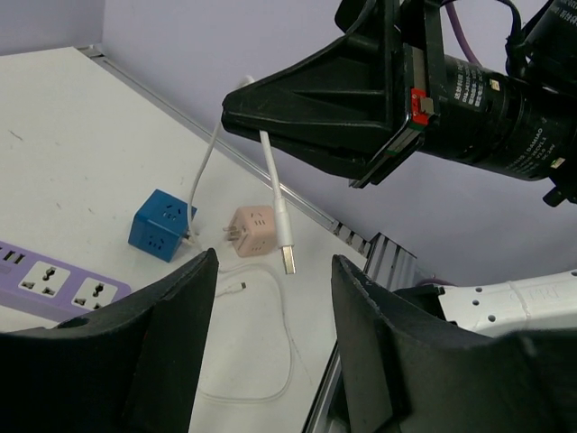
How far do I shift left or right to line up with the purple power strip at (19, 262)? (in inches) Just the number. Use signs: + is right.
=> -10.5
hmm, the blue plug at (159, 229)... left of my hand or right?
=> left
Along the approach axis, how far is the purple power strip at (19, 262) ahead of the jaws? (in inches) Just the number.
=> 4.1
Along the gripper's forward direction, how far do the fingertips have left to the blue plug at (159, 229)? (in inches) Just the number.
=> 6.9
sideways move needed to align with the beige adapter at (251, 229)? (in inches) Just the number. Use signs: + is right.
=> -1.8
Please estimate how far the beige adapter at (251, 229) lies ahead of the gripper tips along its pointing axis. (in inches) Just the number.
=> 8.6
